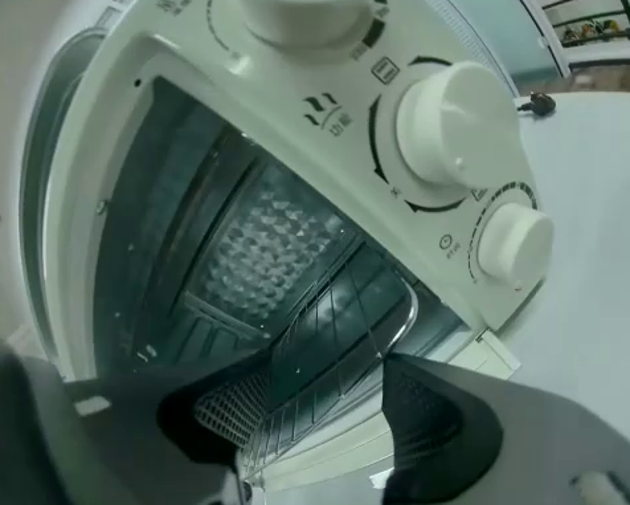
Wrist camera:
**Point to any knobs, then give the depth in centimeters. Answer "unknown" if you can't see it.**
[450, 137], 3.9 centimetres

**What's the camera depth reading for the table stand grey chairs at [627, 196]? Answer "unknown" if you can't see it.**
unknown

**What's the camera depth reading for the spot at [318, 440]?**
The depth of the spot at [318, 440] is 15.1 centimetres.

